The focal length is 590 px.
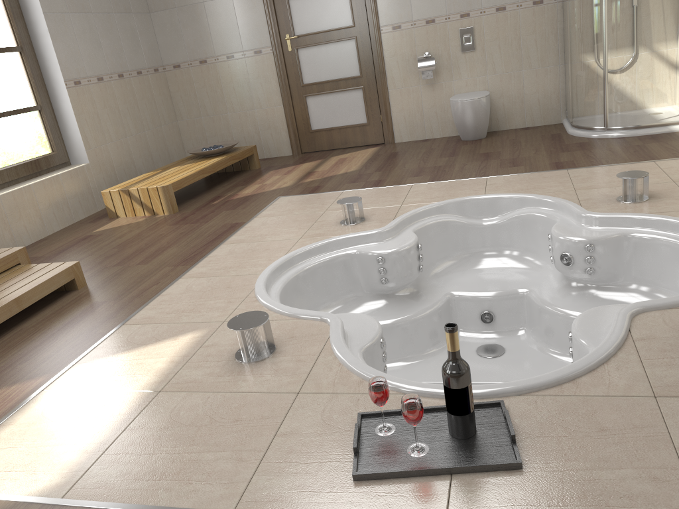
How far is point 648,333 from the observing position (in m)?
1.82

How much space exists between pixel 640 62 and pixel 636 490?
12.4ft

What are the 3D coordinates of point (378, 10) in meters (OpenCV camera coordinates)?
(0.36, -2.20, 5.30)

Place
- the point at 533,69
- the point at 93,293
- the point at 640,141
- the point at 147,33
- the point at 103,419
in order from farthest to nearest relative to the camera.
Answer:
the point at 147,33, the point at 533,69, the point at 640,141, the point at 93,293, the point at 103,419

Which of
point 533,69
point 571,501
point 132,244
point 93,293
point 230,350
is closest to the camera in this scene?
point 571,501

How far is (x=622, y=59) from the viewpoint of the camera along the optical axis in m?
4.21

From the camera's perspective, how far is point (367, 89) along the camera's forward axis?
5604mm

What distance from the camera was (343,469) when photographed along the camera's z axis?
147cm

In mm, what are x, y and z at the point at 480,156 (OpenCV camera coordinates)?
(1092, -763, 4555)

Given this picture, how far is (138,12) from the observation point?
5.68m

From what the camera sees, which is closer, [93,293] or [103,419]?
[103,419]

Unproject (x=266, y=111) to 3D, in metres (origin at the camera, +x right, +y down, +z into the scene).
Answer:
(-0.73, -1.44, 5.93)

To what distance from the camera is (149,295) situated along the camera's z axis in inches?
112

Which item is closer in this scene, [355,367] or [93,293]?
[355,367]

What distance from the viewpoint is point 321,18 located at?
5489 mm

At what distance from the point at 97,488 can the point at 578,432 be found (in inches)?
49.2

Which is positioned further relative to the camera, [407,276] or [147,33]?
[147,33]

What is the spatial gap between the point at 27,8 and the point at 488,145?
12.4 feet

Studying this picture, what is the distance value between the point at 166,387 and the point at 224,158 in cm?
343

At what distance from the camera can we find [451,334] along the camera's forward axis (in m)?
1.41

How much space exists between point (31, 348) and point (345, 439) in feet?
5.28

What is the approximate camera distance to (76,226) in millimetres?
4564

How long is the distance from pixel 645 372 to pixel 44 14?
15.6 feet
